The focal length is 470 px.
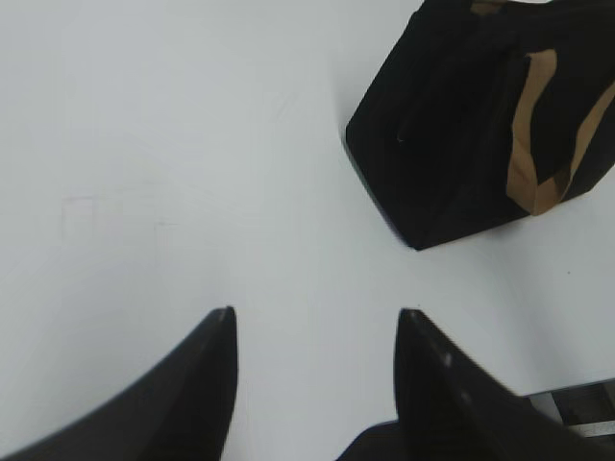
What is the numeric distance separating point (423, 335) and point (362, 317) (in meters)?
0.283

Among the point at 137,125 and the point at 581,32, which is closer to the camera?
the point at 581,32

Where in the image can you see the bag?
(471, 126)

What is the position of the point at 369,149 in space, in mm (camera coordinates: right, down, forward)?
(55, -63, 440)

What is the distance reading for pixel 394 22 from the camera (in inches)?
24.46

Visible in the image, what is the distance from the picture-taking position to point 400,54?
1.255 ft

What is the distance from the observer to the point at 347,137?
1.584 ft

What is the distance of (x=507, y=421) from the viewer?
0.073 meters

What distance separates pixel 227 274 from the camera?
15.14 inches

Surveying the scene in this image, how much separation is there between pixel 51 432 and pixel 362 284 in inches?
9.57

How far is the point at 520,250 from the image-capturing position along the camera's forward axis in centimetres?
43.9

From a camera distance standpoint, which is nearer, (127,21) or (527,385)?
(527,385)

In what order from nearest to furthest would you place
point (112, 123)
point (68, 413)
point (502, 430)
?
point (502, 430) → point (68, 413) → point (112, 123)

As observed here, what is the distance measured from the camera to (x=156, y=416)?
2.79 inches

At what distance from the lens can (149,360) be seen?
33.9 cm

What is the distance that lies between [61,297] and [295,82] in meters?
0.323

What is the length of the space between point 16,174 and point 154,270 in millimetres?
157

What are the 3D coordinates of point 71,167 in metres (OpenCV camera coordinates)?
(-0.213, -0.044, 0.425)
